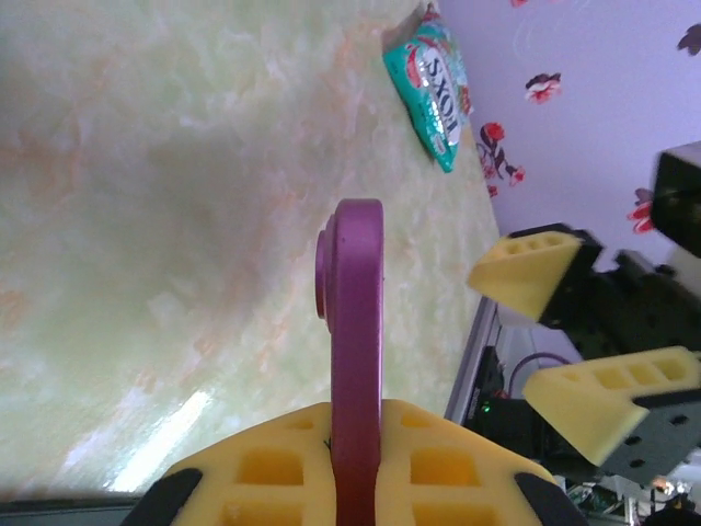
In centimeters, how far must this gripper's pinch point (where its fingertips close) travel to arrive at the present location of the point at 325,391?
18.6

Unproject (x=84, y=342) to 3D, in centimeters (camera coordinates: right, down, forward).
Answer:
(-9.8, 2.9, 15.7)

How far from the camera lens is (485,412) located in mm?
476

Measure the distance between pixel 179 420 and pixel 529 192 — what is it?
60.1 centimetres

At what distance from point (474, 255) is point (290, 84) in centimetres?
36.4

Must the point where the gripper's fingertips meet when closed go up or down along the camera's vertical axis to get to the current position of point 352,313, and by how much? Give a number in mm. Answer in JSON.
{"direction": "up", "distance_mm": 22}

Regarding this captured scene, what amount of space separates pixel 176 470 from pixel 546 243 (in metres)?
0.231

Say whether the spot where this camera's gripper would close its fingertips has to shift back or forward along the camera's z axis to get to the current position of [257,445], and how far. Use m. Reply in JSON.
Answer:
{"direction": "back", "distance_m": 0.025}

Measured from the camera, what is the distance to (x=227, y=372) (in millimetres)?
210

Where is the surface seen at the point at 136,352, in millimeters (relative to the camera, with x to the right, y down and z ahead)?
(-87, 36, 173)

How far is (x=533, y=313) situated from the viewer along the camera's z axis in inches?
10.25

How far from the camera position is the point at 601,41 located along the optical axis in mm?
506

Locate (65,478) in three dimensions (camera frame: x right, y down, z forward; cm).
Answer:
(-9.9, 7.5, 14.8)

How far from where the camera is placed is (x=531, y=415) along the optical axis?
0.450m

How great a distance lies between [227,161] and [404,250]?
20.2cm

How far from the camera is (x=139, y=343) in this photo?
0.175 m

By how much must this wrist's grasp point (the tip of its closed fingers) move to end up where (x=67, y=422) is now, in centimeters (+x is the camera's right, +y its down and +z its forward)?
(-10.1, 2.6, 5.5)

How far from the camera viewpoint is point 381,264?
0.064m

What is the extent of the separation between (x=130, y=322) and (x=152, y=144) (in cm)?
7.8

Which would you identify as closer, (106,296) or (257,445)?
(257,445)

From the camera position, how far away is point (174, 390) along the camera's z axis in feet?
0.609

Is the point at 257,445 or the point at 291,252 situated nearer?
the point at 257,445

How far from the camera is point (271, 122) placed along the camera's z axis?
25.3cm

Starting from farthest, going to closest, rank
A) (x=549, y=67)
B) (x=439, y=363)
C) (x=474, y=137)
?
1. (x=474, y=137)
2. (x=549, y=67)
3. (x=439, y=363)

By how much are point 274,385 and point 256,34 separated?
20.1 cm

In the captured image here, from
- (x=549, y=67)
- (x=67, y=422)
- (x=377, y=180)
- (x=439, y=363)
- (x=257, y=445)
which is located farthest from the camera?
(x=549, y=67)

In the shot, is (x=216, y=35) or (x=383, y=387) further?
(x=383, y=387)
